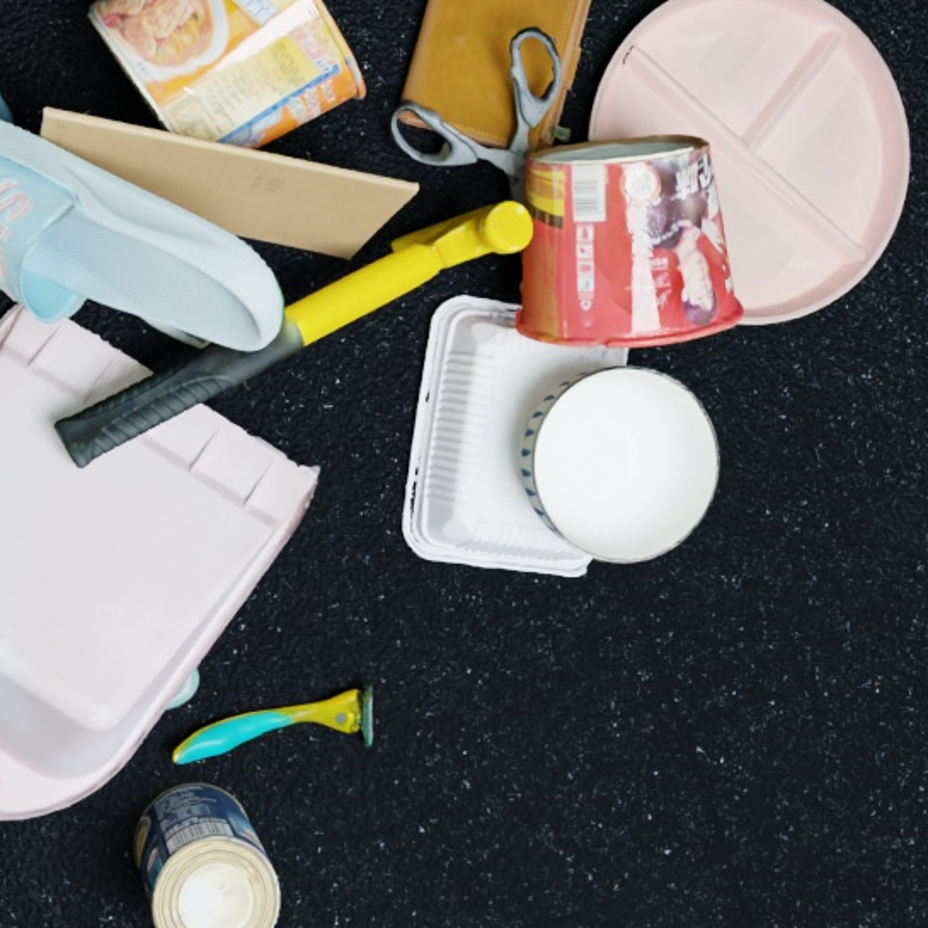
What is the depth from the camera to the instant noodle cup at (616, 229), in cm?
94.2
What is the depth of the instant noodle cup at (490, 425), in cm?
100.4
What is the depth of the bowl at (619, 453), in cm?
94.7
